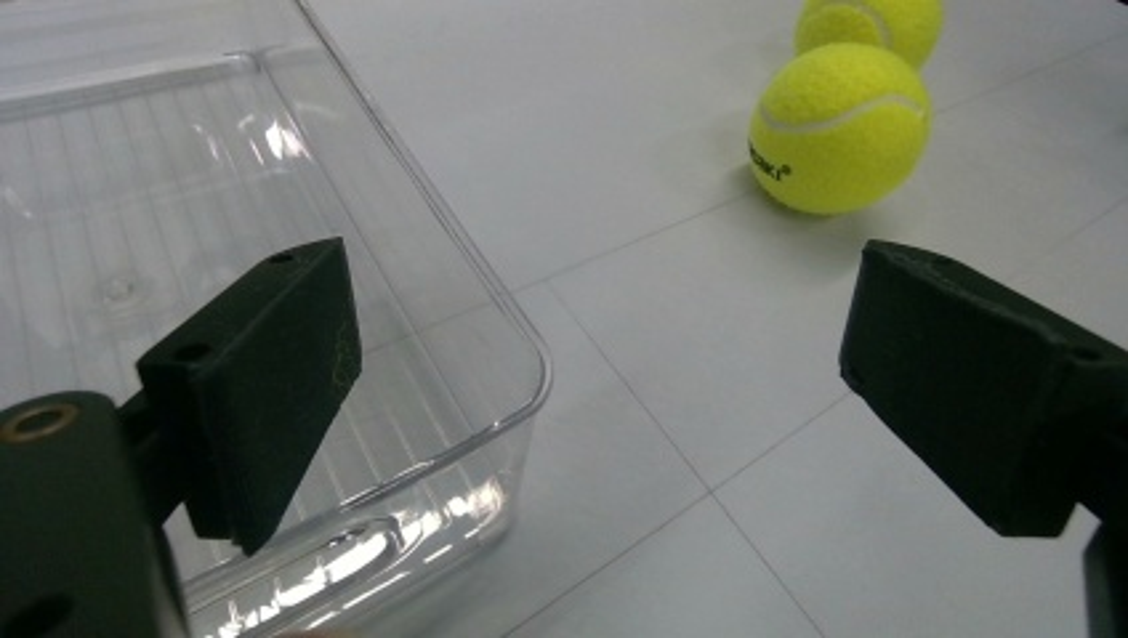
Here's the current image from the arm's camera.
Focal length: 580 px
[INFO] the tennis ball at (x=844, y=112) width across: 62 mm
[INFO] lens-to-tennis ball at (x=844, y=112) distance: 205 mm
